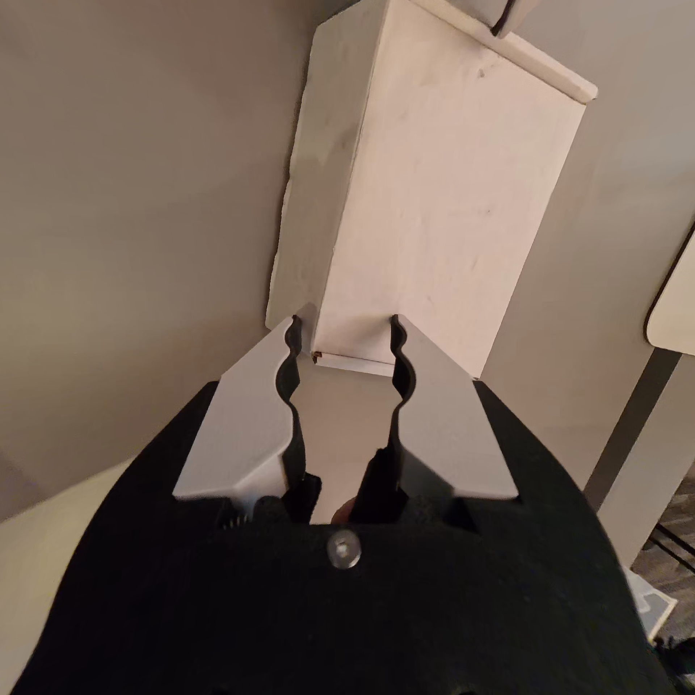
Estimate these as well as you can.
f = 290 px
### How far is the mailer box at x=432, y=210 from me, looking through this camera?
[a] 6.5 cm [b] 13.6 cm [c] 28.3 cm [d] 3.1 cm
b

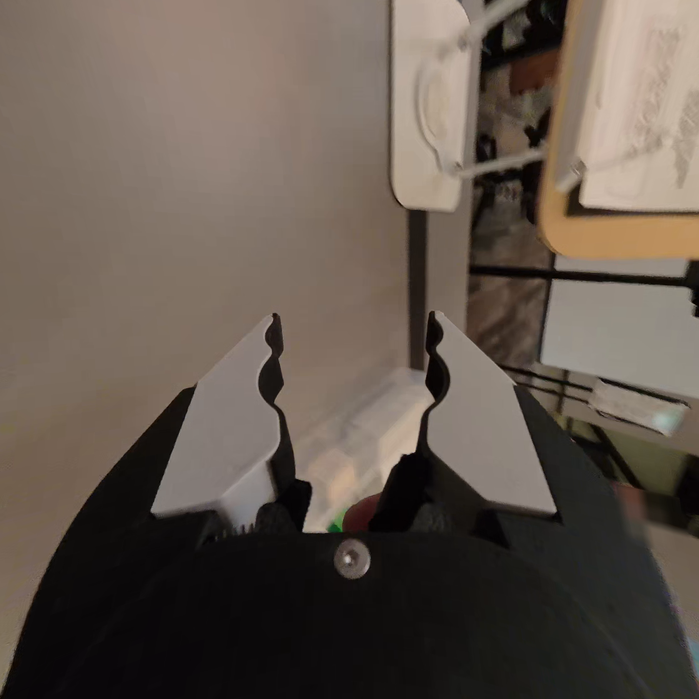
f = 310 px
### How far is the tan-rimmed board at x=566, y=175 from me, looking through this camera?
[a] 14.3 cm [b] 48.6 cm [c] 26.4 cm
c

